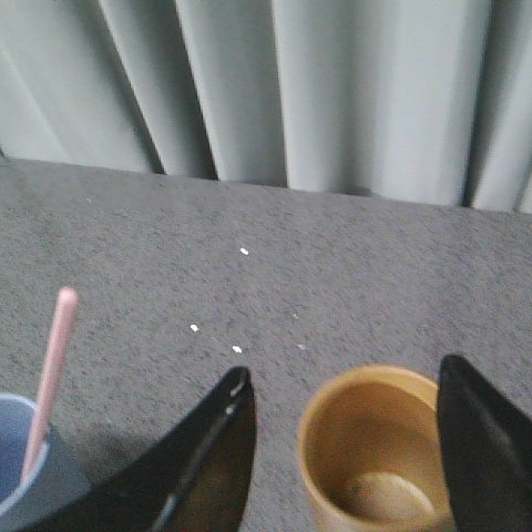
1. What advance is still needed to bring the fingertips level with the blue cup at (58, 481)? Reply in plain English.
Depth-wise, along the approach, the blue cup at (58, 481) lies in front of the fingers by 125 millimetres.
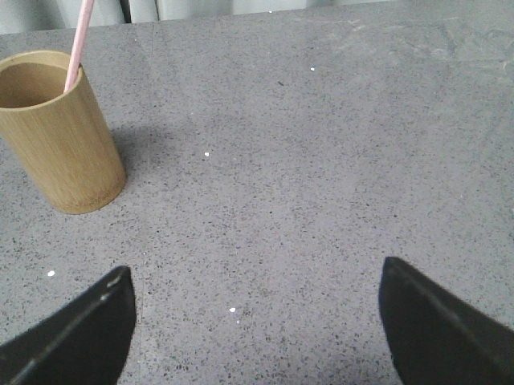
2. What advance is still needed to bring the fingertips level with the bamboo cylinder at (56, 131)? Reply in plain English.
Depth-wise, along the approach, the bamboo cylinder at (56, 131) lies in front of the fingers by 199 millimetres.
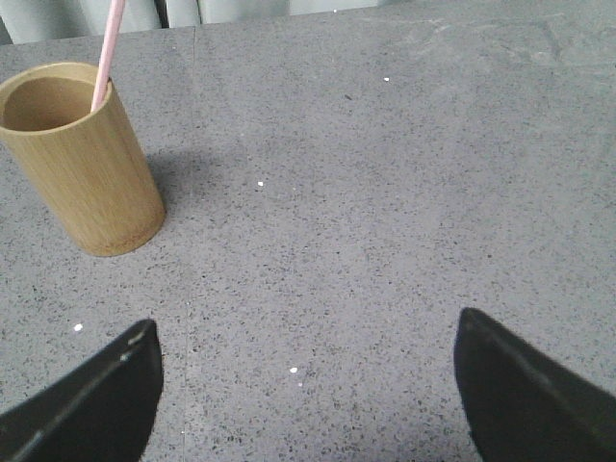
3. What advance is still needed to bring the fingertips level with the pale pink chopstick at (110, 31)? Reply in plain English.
Depth-wise, along the approach, the pale pink chopstick at (110, 31) lies in front of the fingers by 222 millimetres.
